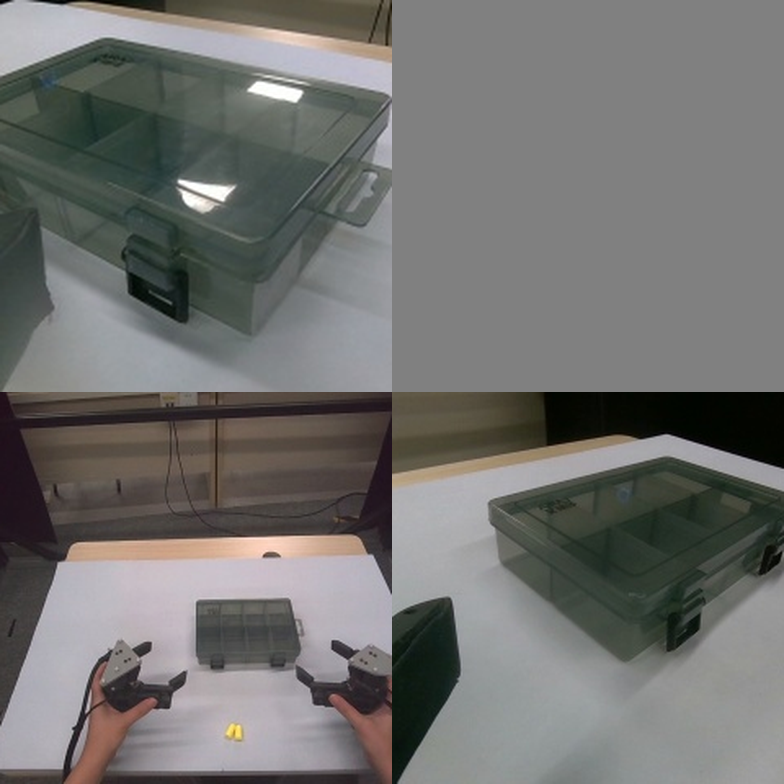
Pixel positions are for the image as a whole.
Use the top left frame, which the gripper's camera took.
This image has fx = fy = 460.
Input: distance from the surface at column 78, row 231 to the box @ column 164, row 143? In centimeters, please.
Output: approximately 5.4 cm
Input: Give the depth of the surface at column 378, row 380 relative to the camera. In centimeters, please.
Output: approximately 14.8 cm
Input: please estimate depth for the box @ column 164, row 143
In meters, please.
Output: approximately 0.204 m
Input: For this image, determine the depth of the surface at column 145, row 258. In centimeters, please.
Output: approximately 16.1 cm
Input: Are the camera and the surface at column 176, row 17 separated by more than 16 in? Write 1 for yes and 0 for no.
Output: 1
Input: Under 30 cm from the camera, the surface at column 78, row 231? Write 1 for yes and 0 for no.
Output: 1
